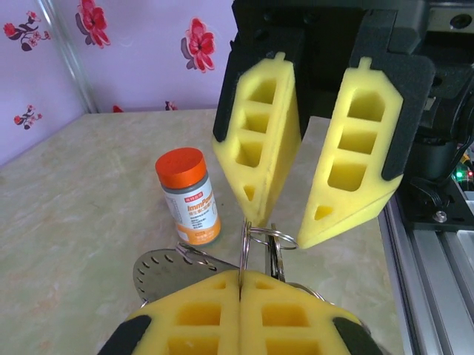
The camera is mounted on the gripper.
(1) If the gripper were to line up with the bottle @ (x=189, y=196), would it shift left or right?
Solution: Pretty sure it's left.
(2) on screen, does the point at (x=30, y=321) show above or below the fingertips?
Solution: The point at (x=30, y=321) appears below the fingertips in the camera image.
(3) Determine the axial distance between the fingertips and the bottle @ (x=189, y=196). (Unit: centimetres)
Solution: Estimated 18.3 cm.
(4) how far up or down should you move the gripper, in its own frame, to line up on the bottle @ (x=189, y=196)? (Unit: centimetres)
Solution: You'd move 9.1 cm down.
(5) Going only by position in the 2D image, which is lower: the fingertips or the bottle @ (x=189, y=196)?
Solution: The fingertips are lower in the 2D image.
